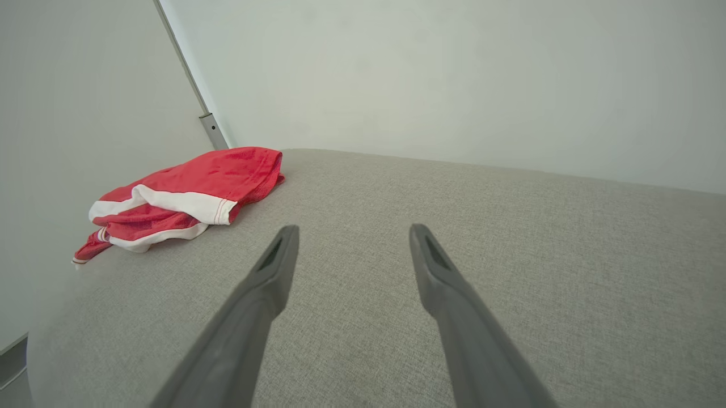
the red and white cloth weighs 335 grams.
1. Along the viewing direction, how far away is the garment at (181, 199)?
330 mm
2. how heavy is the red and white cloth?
335 grams
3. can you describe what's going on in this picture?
a two-fingered gripper is reaching over a wide grey fabric-looking surface with nothing between its fingers. a crumpled red and white cloth lies off to the left, near the edge. behind it all are plain pale walls, with a thin metal pole at the upper left.
4. how long is the garment at (181, 199)
304 mm
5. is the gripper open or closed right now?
it's open
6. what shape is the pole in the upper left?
it's long, thin and straight.
